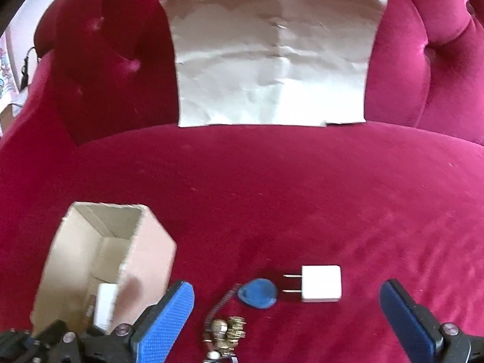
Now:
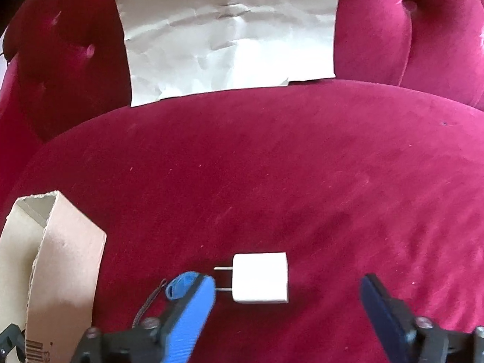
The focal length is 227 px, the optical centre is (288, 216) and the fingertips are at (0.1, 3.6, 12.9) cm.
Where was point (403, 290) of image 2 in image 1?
[415, 296]
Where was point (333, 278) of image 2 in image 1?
[366, 284]
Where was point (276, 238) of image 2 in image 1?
[328, 254]
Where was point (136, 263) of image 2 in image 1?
[209, 270]
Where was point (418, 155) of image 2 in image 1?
[430, 194]
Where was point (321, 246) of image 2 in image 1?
[359, 262]
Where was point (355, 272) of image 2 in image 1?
[380, 282]
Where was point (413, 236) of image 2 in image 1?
[422, 257]
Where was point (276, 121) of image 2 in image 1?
[321, 160]
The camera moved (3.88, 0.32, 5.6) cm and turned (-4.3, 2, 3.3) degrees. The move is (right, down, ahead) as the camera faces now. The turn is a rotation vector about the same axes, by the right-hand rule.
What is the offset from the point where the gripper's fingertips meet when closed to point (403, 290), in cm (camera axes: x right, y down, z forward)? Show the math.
Same point in image 1: (415, 296)
Lens distortion: too large to triangulate
Depth by eye ≈ 13.5 cm
Right of the camera ≈ 7.9 cm
Down from the camera ≈ 5.1 cm
Offset = (right, down, depth) - fingertips = (7.9, 5.1, 13.5) - (0.1, 3.6, 12.9) = (7.8, 1.5, 0.6) cm
Would the fingertips close on that exact spot? no
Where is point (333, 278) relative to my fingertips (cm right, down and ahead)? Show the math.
Same point in image 1: (366, 284)
Lens distortion: too large to triangulate
Depth by eye ≈ 14.2 cm
Right of the camera = (x - centre x) · depth / focal length = (333 - 288) · 14.2 / 227 = 2.8 cm
Down from the camera = (y - centre y) · depth / focal length = (278 - 216) · 14.2 / 227 = 3.9 cm
Offset = (right, down, depth) - fingertips = (2.8, 3.9, 14.2) - (0.1, 3.6, 12.9) = (2.7, 0.3, 1.3) cm
Would the fingertips close on that exact spot? maybe
